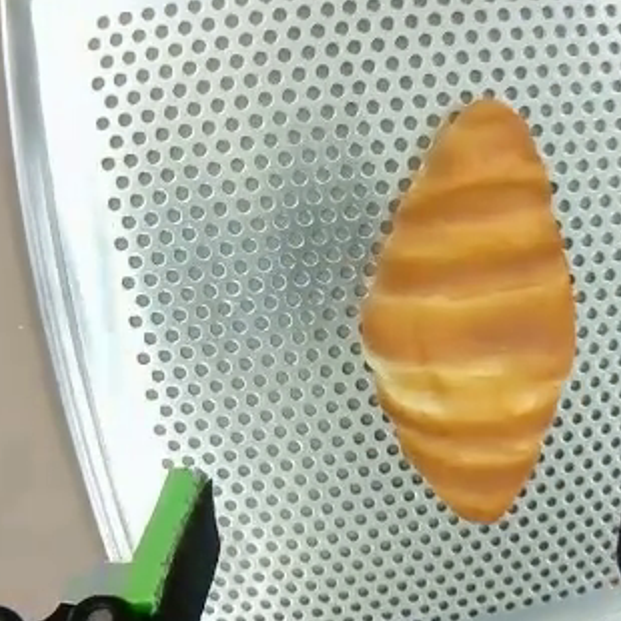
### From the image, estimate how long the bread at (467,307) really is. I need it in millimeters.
My estimate is 114 mm.

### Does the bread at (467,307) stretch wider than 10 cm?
no

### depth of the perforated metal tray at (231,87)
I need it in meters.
Around 0.236 m.

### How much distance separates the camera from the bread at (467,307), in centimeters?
21.5 cm or so.

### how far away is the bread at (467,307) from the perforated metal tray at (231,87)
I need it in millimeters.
approx 110 mm

